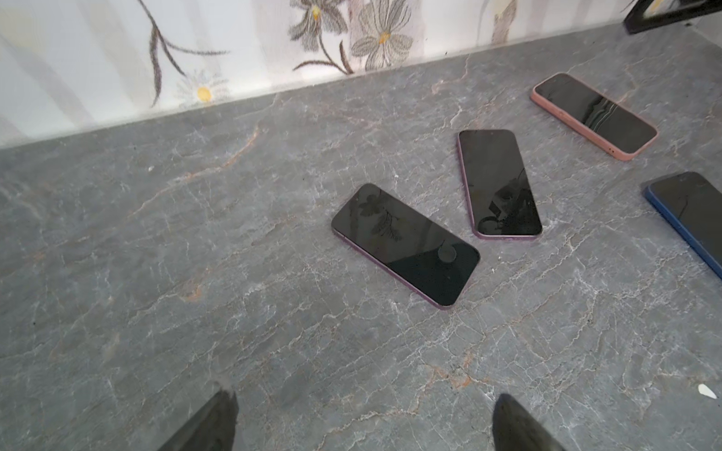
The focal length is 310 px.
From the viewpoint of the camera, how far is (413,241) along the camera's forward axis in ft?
1.019

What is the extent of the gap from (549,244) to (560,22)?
1.525 ft

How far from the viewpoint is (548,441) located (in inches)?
2.80

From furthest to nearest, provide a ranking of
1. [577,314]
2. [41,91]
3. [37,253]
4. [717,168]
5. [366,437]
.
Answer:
1. [41,91]
2. [717,168]
3. [37,253]
4. [577,314]
5. [366,437]

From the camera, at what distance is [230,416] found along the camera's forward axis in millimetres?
90

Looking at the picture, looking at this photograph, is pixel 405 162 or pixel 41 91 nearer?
pixel 405 162

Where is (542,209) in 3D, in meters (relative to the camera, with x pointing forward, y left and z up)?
(0.338, -0.201, 0.016)

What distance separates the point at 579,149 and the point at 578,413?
0.289 meters

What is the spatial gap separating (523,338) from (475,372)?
54 millimetres

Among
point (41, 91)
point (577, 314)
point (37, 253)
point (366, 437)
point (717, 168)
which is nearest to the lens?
point (366, 437)

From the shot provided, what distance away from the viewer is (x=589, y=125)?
389 mm

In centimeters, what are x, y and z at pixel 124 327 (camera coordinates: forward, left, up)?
(28.2, 21.6, -8.8)

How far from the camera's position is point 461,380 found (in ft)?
0.825

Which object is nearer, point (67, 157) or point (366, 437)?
point (366, 437)

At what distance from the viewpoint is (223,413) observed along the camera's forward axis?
0.085 metres

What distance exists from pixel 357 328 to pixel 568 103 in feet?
1.293

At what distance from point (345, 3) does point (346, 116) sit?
154 millimetres

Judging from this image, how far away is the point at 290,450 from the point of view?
231 mm

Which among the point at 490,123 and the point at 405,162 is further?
the point at 490,123

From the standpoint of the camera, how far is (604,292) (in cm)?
28.7

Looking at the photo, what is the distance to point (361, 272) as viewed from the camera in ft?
0.997

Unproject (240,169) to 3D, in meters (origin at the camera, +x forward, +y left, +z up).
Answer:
(0.380, 0.147, 0.064)

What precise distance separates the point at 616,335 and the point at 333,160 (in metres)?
0.328
